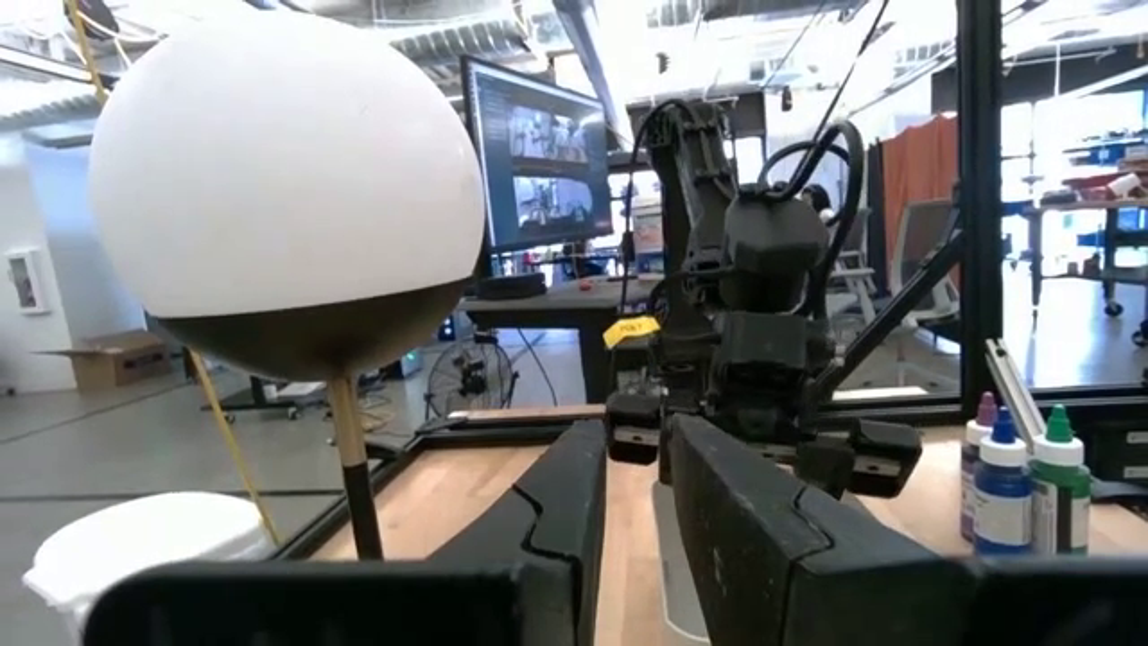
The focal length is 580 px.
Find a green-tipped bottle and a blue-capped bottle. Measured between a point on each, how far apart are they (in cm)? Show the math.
Green-tipped bottle: at (1062, 478), depth ≈ 39.7 cm
Blue-capped bottle: at (1001, 514), depth ≈ 40.2 cm
Gap in the image plane ≈ 4.7 cm
Depth gap = 40.2 - 39.7 = 0.5 cm
Total distance = √(gap in the image plane² + depth gap²) = √(4.7² + 0.5²) = 4.7 cm
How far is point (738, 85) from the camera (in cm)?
467.7
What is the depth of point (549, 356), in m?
3.467
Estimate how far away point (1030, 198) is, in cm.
366.4
